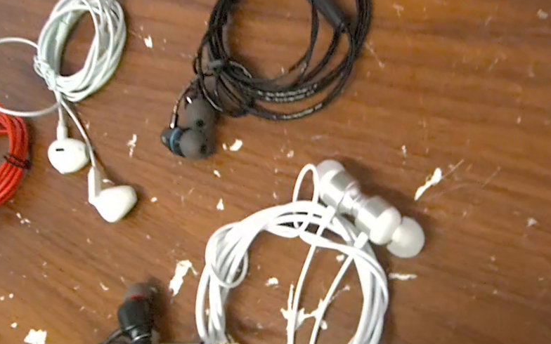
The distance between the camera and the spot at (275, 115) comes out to 20cm.
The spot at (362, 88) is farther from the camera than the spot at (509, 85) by 3cm.
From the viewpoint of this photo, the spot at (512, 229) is 14cm away.
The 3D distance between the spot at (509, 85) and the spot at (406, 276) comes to 7cm.
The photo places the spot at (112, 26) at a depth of 27cm.
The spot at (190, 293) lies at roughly 19cm from the camera.
